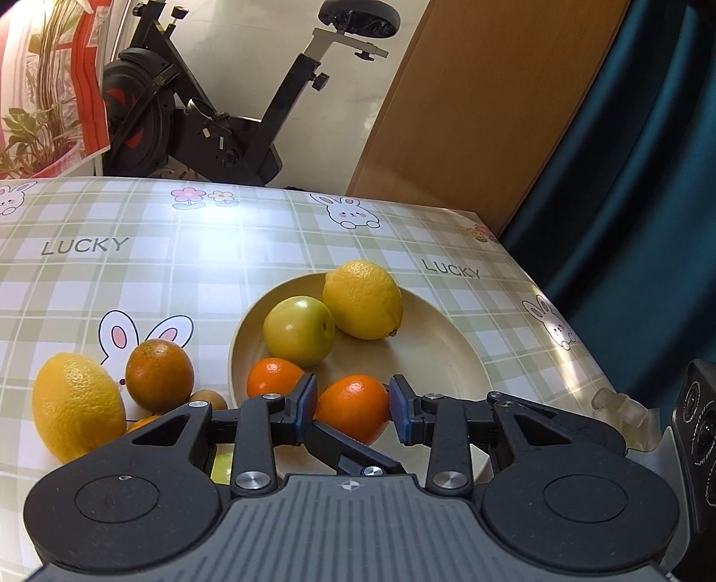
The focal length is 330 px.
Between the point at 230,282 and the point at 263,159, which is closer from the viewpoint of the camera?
the point at 230,282

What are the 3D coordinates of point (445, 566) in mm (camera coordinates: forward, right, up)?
(38, 14, -40)

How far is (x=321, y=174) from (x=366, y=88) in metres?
0.401

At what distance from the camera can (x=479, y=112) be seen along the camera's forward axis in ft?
1.534

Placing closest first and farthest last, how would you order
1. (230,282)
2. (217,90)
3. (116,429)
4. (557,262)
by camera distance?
(116,429)
(230,282)
(557,262)
(217,90)

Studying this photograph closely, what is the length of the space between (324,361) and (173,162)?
113.3 cm

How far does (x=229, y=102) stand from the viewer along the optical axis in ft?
3.452

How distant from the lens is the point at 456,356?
10.55 inches

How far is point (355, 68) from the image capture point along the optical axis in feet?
3.221

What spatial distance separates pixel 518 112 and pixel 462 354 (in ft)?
1.483

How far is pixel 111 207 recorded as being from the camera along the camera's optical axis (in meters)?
0.276

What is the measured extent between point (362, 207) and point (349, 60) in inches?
34.92

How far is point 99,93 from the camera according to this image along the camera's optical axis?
0.659 metres

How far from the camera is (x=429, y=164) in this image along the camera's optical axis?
0.555 meters

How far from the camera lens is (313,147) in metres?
1.216

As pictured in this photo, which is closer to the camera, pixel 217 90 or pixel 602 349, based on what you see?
pixel 602 349

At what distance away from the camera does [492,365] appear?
0.301 metres

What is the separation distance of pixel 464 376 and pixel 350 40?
32.37 inches

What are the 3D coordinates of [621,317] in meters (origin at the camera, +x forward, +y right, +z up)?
(0.377, 0.403, -0.022)

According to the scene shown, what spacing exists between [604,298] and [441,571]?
52.8 cm

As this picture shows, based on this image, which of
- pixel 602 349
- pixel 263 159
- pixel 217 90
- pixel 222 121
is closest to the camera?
pixel 602 349

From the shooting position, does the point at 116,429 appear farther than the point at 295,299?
No

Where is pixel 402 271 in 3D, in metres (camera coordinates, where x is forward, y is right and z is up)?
(0.358, 0.056, 0.033)
